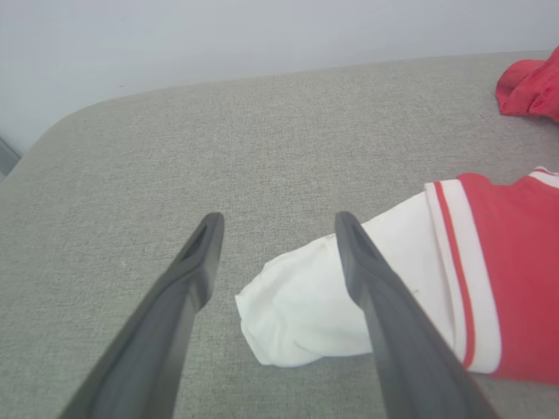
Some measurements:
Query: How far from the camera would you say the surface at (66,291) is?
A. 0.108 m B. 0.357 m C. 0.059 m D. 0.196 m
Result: D.
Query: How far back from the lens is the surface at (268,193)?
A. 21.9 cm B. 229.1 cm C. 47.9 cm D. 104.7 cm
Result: A.
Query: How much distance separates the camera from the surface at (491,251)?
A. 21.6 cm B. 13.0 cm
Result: B.
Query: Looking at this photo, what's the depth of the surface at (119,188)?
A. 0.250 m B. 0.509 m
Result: A.
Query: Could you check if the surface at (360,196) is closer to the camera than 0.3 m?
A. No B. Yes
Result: B.
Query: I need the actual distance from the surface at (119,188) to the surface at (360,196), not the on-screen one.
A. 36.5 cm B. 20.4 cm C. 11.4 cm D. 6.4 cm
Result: B.
